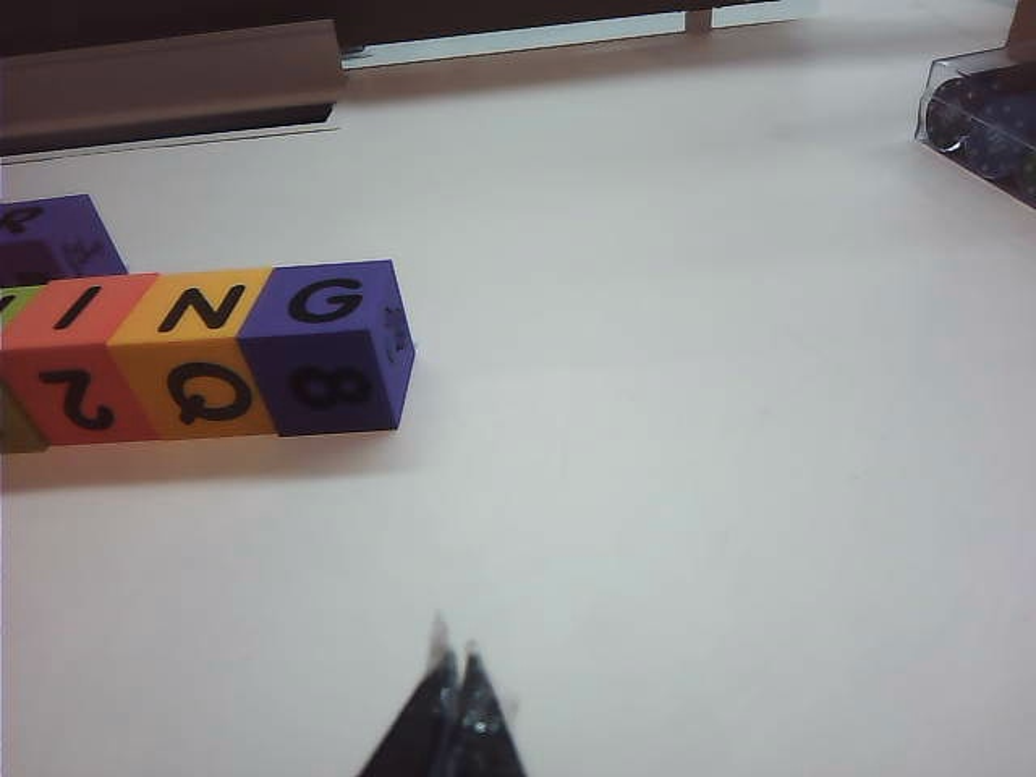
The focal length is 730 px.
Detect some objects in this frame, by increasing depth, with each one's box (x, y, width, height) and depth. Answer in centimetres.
- purple letter block: [238, 261, 176, 174]; 27.3 cm
- orange letter block: [108, 269, 166, 170]; 27.8 cm
- purple letter block: [0, 194, 126, 93]; 35.7 cm
- clear plastic container: [916, 44, 120, 162]; 40.3 cm

